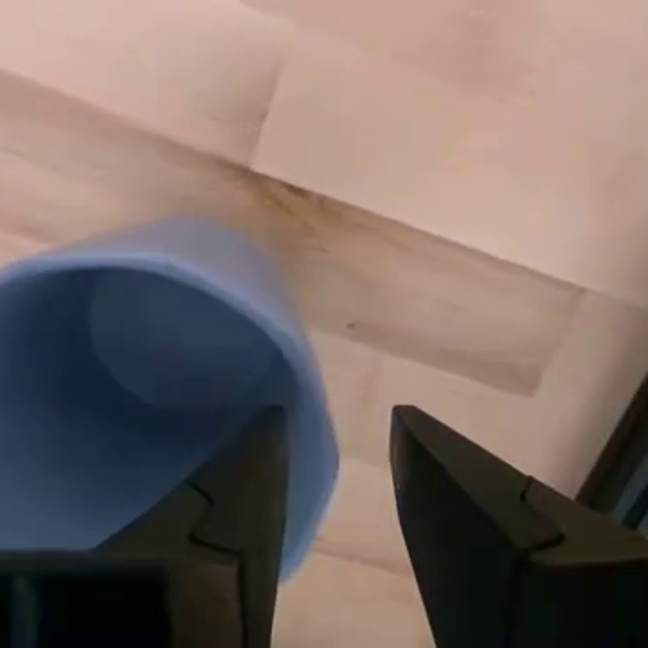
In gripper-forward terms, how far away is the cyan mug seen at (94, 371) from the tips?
88 mm
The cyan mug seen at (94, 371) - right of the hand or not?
nope
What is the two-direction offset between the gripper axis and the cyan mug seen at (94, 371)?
79 mm left / 30 mm down
